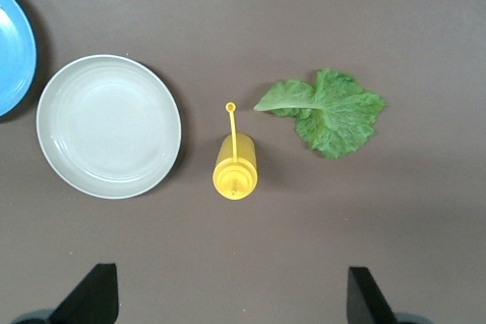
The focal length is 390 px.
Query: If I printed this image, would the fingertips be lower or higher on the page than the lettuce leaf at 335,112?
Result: In the image, the fingertips appear lower than the lettuce leaf at 335,112.
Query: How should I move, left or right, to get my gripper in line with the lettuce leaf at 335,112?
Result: Right, that's it.
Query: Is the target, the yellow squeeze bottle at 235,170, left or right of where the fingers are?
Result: Confirmed: left.
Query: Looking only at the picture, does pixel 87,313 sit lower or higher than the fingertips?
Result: In the picture, pixel 87,313 appears lower than the fingertips.
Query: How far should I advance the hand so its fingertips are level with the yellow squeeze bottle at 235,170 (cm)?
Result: Approximately 24.8 centimeters.
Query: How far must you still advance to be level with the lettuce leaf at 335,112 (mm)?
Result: Around 373 millimeters to go.
